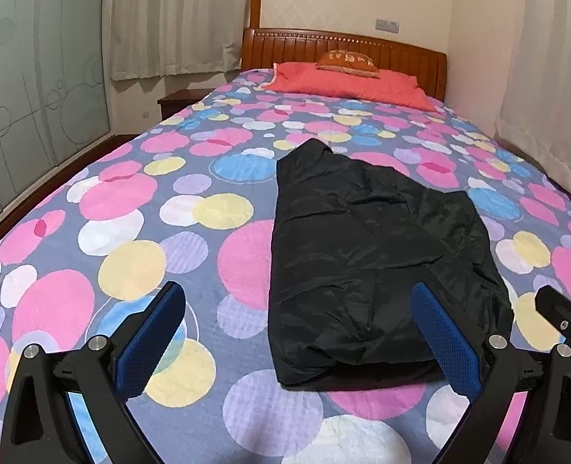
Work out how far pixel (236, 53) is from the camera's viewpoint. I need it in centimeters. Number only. 159.8
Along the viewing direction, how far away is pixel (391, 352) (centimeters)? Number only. 18.6
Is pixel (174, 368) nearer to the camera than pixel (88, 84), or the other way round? pixel (174, 368)
